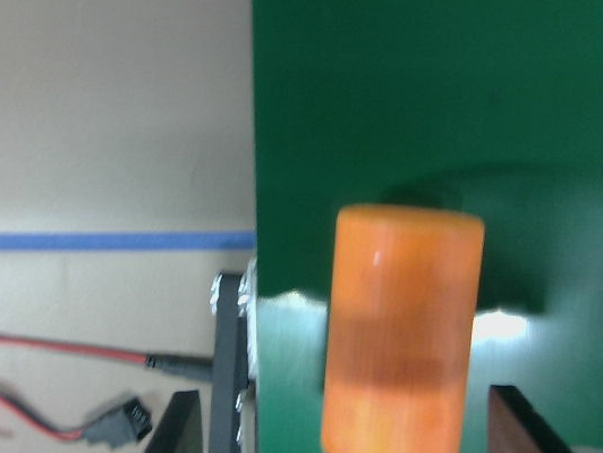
Question: What depth does the camera see the surface at (x=317, y=413) at?
(a) 20.1 cm
(b) 47.5 cm
(c) 30.9 cm
Answer: (a) 20.1 cm

Question: If I drew a straight line from the surface at (x=467, y=194) to the surface at (x=317, y=413), how long would it be?
(a) 5.4 cm
(b) 17.9 cm
(c) 3.0 cm
(d) 9.9 cm
Answer: (d) 9.9 cm

Question: Is the gap between the camera and the surface at (x=467, y=194) smaller than 37 cm?
(a) Yes
(b) No
Answer: (a) Yes

Question: Judging by depth only, is the surface at (x=230, y=428) nearer to the viewer than the surface at (x=405, y=319)?
(a) No
(b) Yes
Answer: (a) No

Question: How far into the scene is the surface at (x=288, y=189), counting from the camera?
(a) 8.8 cm
(b) 4.1 cm
(c) 40.4 cm
(d) 18.9 cm
Answer: (d) 18.9 cm

Question: camera to the surface at (x=308, y=160) distance pls
(a) 39.0 cm
(b) 18.5 cm
(c) 26.9 cm
(d) 12.8 cm
Answer: (b) 18.5 cm

